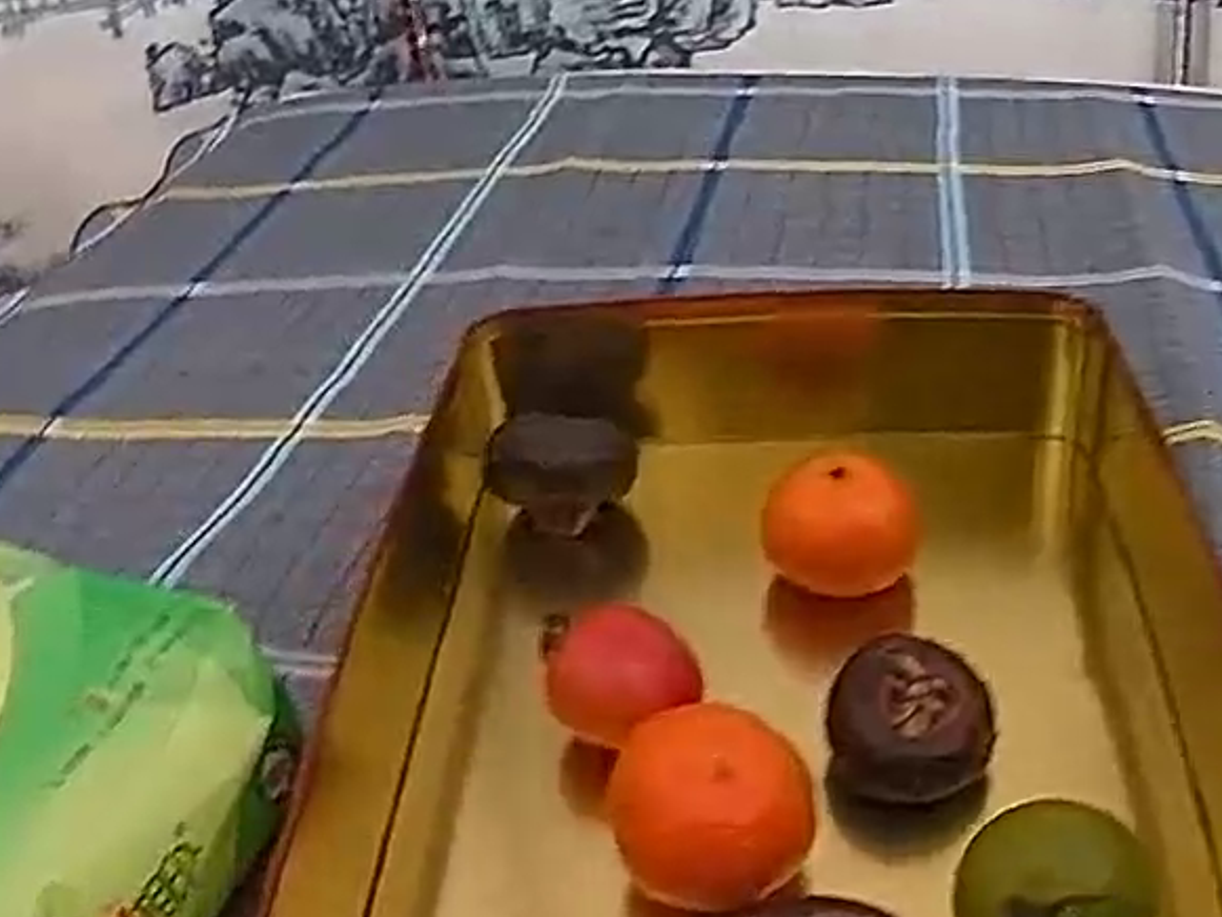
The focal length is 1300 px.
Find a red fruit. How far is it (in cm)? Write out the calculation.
Position in the image: (615, 661)
Opposite edges: (550, 706), (678, 634)
Apparent span = sqrt((678 - 550)^2 + (706 - 634)^2) = 147 px
True span ≈ 3.1 cm
Depth = focal length * true span / apparent span = 1300 * 3.1 / 147 = 27.4 cm
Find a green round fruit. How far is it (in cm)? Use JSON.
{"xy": [1048, 880], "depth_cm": 21.2}
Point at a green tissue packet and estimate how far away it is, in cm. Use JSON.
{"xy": [43, 747], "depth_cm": 23.8}
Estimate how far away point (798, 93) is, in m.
0.619
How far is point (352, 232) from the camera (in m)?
0.547
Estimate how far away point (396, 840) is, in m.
0.274
